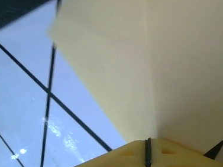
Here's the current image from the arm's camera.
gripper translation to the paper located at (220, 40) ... right 0.022 metres, up 0.047 metres and forward 0.002 metres
